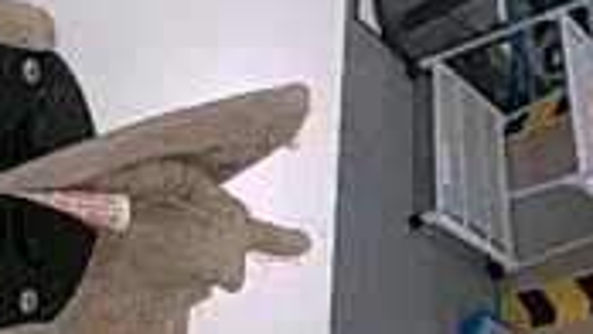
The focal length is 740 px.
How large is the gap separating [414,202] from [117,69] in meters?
1.749

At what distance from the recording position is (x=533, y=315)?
6.937 ft

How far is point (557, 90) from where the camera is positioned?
7.819 ft

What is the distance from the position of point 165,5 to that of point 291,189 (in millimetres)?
129

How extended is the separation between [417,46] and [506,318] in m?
0.879

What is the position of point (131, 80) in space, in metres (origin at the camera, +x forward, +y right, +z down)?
(0.395, -0.086, -0.045)

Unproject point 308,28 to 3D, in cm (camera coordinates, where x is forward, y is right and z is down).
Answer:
(51.6, 0.9, -9.5)

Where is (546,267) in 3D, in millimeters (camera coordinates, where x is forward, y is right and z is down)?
(2085, 725, 291)

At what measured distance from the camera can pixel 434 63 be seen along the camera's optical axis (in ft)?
7.300

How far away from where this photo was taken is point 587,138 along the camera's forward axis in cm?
180.9

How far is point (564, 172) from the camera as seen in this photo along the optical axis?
2203 millimetres

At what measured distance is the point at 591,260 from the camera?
1993 millimetres

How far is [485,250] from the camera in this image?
208.7 centimetres

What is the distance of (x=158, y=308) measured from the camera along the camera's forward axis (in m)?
0.309

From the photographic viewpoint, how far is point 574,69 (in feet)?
6.307
